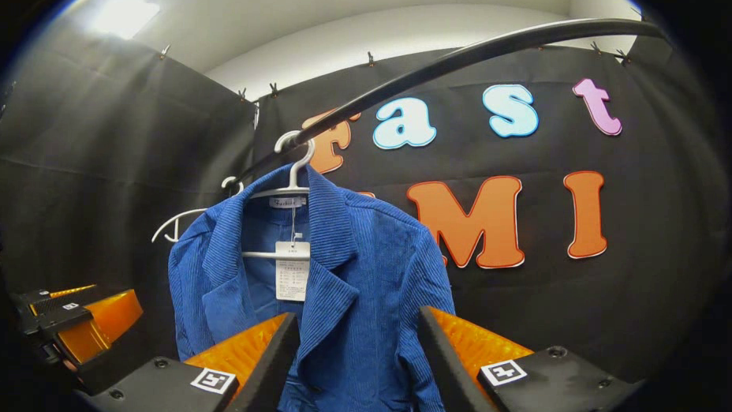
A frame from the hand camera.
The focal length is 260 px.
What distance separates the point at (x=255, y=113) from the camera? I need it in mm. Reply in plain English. The depth of the point at (x=255, y=113) is 1431 millimetres.
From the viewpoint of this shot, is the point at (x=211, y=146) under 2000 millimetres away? yes
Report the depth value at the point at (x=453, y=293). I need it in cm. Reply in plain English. In camera coordinates, the point at (x=453, y=293) has a depth of 82.4 centimetres.
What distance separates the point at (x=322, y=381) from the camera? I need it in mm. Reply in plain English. The distance from the camera to the point at (x=322, y=381) is 264 millimetres.
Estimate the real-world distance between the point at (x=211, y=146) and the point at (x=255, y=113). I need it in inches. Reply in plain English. The actual distance between the point at (x=211, y=146) and the point at (x=255, y=113) is close to 19.6 inches.
